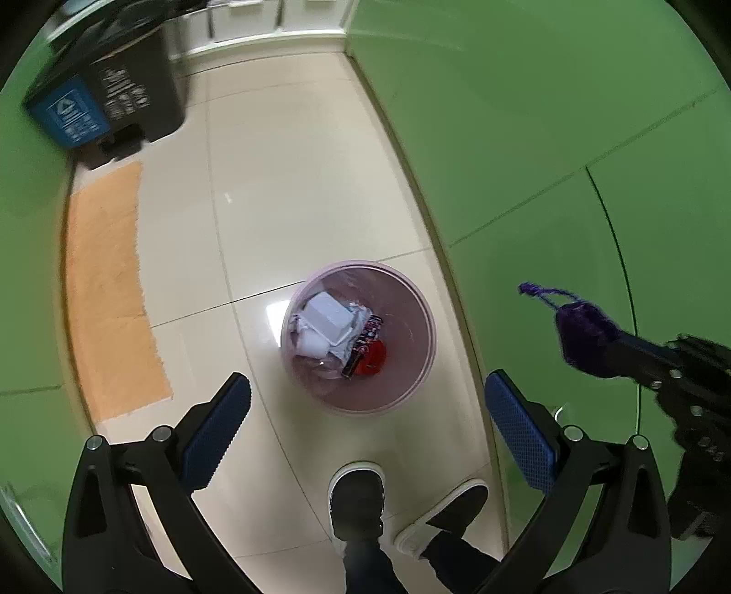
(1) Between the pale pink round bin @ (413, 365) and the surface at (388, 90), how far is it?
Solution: Around 25.3 inches.
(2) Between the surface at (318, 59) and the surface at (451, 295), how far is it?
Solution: Around 33.6 inches.
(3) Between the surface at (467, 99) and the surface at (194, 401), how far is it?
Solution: Around 30.0 inches.
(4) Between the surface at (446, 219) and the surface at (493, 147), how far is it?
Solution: Around 8.2 inches.
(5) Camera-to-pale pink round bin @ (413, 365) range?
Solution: Around 15.8 inches.
